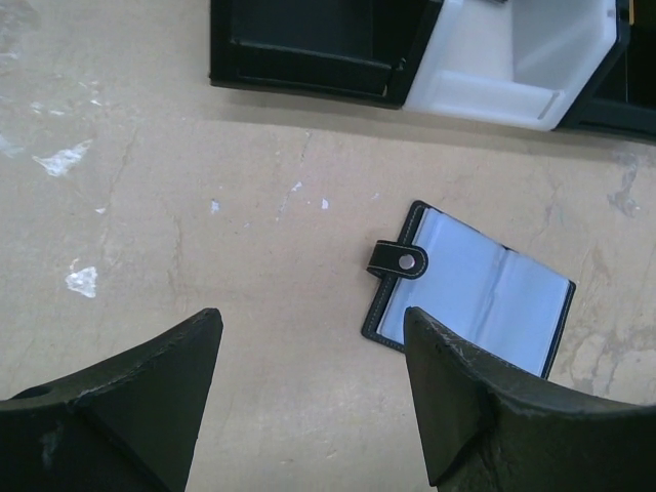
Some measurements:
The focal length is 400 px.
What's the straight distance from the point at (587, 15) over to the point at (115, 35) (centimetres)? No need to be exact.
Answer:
~29 centimetres
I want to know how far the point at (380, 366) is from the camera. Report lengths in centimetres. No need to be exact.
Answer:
~27 centimetres
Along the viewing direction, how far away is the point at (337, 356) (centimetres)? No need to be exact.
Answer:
~27 centimetres
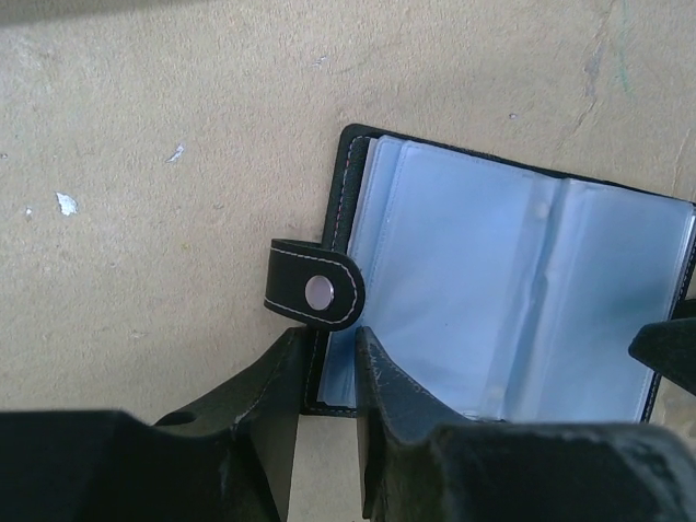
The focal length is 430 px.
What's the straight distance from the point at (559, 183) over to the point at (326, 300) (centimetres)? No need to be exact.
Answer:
~10 centimetres
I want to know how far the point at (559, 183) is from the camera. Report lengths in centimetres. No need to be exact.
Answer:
~16 centimetres
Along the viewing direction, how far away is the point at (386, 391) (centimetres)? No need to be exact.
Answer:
~9 centimetres
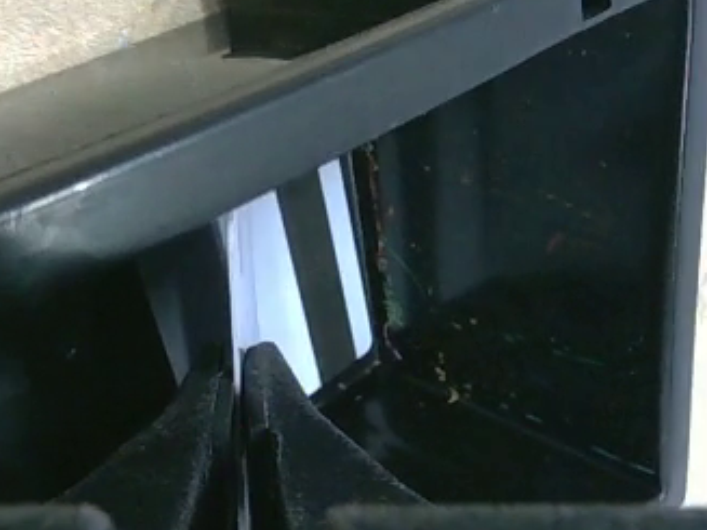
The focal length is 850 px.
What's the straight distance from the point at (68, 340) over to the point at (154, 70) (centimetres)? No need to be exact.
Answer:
~6 centimetres
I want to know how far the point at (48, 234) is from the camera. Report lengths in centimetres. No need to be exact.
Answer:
~7 centimetres
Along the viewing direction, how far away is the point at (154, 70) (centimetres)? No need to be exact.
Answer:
~13 centimetres
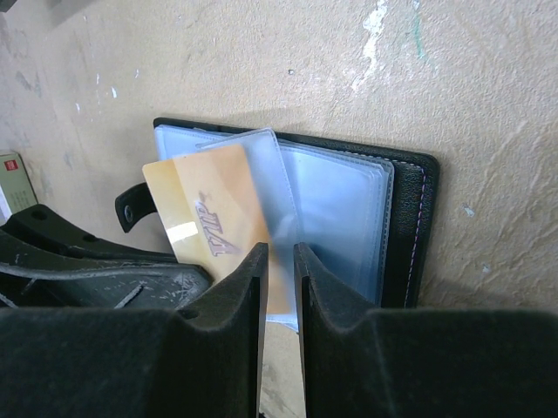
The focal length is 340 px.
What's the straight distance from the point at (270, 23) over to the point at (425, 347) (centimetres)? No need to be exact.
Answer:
~13 centimetres
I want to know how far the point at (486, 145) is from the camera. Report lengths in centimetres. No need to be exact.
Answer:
~10 centimetres
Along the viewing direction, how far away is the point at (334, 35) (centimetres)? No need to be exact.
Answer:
~11 centimetres
